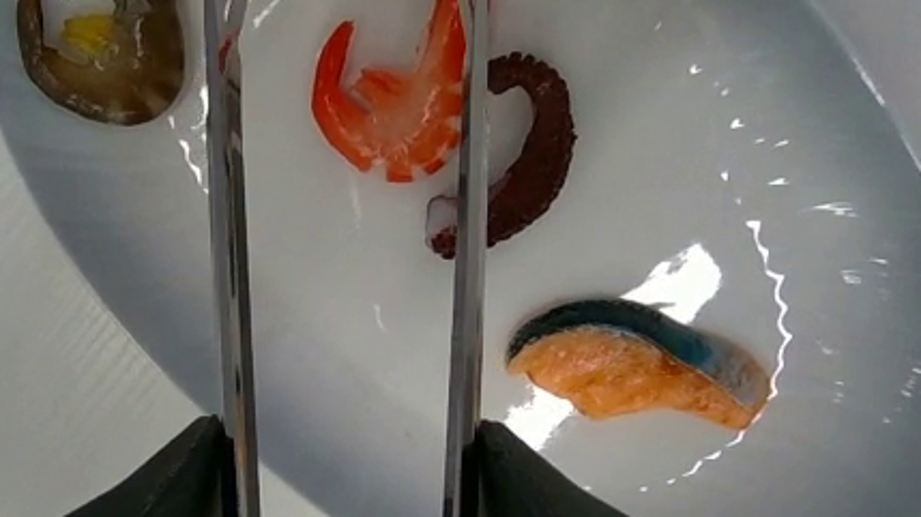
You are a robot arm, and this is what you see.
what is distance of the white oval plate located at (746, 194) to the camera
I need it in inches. 9.5
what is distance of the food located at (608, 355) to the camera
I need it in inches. 10.0
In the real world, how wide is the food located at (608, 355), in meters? 0.032
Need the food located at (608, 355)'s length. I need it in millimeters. 77
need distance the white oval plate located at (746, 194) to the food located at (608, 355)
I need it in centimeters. 6.1
